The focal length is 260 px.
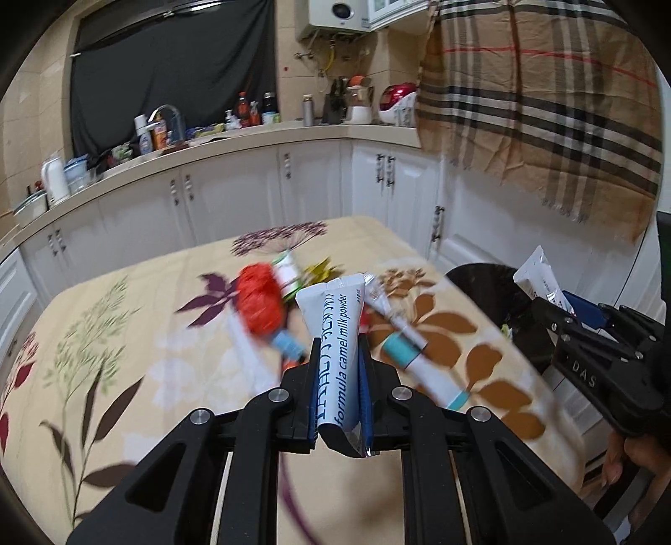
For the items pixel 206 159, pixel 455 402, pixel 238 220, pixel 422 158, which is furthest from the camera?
pixel 238 220

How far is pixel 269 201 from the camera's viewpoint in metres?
1.116

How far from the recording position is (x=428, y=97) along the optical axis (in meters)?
0.514

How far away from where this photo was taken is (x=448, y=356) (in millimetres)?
220

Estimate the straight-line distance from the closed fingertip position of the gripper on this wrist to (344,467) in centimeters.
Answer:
9.6

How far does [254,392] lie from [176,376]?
8.8cm

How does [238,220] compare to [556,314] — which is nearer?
[556,314]

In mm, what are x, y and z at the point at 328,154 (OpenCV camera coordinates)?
(-51, -597, 1101)

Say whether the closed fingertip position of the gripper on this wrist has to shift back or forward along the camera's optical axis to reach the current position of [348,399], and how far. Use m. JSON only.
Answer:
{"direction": "back", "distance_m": 0.052}

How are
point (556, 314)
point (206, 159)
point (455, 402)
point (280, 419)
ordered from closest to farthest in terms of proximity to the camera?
point (280, 419) < point (556, 314) < point (455, 402) < point (206, 159)

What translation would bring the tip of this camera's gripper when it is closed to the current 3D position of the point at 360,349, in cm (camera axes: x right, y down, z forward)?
(0.9, -0.7, -2.9)

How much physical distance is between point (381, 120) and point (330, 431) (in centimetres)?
140.4

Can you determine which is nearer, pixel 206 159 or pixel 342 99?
pixel 206 159

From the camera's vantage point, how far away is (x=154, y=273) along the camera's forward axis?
0.359 metres

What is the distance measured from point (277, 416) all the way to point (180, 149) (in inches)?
47.18

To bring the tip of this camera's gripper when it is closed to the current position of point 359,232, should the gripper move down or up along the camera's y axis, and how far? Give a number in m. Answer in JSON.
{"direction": "up", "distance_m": 0.119}

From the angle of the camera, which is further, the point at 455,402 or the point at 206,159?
the point at 206,159

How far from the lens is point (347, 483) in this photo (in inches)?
5.31

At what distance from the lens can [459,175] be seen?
2.023 ft

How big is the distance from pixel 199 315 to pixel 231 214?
0.924 meters

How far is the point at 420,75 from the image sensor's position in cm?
47.6

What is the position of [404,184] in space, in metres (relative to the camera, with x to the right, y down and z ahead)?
(0.234, -0.349, 0.856)

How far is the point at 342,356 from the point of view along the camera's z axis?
0.091 metres

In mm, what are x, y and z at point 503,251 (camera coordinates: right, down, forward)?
(417, -76, 555)

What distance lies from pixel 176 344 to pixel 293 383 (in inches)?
8.83

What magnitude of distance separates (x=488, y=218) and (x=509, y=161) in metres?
0.195

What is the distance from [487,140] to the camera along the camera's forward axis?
435 mm
